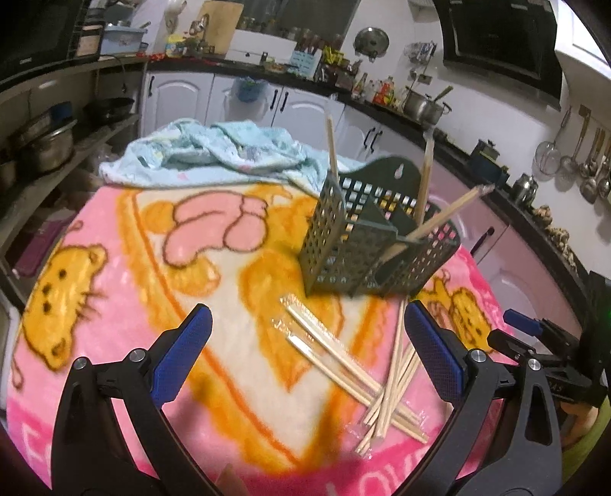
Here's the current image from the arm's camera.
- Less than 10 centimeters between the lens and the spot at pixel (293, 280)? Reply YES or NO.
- NO.
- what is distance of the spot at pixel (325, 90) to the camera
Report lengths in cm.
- 120.1 centimeters.
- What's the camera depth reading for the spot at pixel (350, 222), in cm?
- 20.2 centimeters.
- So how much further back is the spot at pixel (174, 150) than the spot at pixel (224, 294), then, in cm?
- 12.2 centimeters.
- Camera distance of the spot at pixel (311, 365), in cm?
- 19.7 centimeters.
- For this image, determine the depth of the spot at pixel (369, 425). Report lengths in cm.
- 16.1 centimeters.
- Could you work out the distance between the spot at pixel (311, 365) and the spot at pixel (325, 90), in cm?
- 144.2 centimeters.
